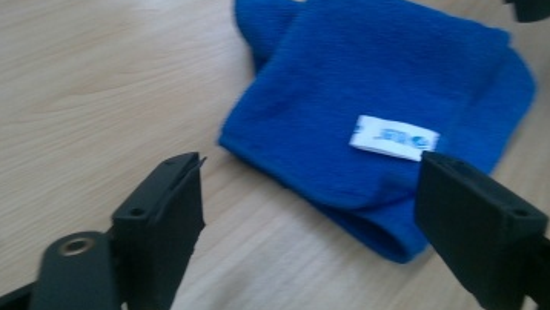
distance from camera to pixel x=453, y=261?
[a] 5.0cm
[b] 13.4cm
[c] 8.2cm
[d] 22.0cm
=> c
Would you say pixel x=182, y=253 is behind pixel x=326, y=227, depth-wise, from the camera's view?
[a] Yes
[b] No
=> b
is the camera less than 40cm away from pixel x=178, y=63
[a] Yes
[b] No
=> a
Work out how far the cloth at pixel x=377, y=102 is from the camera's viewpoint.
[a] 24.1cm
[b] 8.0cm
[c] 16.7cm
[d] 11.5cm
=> c
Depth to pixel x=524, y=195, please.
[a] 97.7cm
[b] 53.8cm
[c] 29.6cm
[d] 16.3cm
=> d
